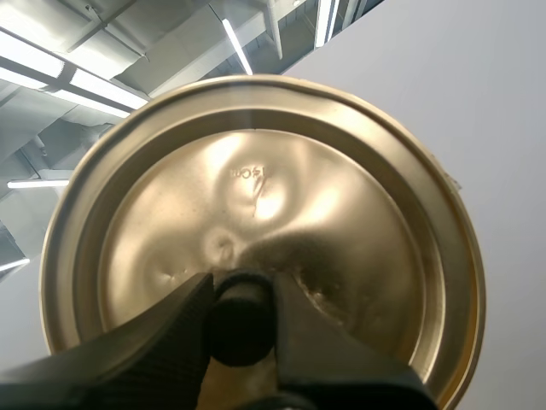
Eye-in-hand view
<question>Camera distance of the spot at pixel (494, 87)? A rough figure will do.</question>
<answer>It's roughly 47 centimeters from the lens.</answer>
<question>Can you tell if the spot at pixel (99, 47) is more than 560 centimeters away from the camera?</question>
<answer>No</answer>
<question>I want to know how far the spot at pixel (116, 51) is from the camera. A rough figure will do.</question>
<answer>About 252 centimeters.</answer>
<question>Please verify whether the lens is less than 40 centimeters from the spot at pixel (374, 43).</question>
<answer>No</answer>
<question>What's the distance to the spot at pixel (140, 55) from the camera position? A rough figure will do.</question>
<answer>Depth: 270 centimeters.</answer>
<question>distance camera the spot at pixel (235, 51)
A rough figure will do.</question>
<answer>About 328 centimeters from the camera.</answer>
